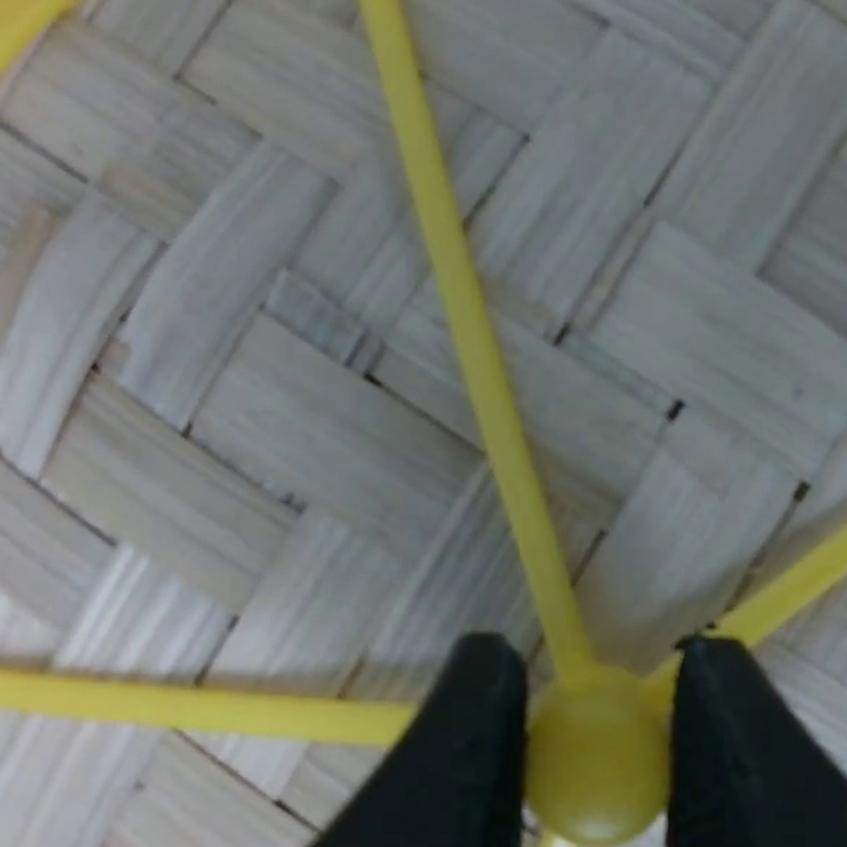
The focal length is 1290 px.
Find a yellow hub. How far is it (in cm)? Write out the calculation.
Position in the image: (600, 730)
Endpoints: (597, 670), (597, 846)
Span in pixels = 846 - 670 = 176 px
Real span ~ 1.6 cm
Distance = focal length * real span / span in pixels = 1290 * 1.6 / 176 = 11.7 cm
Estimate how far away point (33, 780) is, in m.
0.145
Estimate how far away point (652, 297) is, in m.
0.145
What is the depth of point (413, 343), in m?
0.146
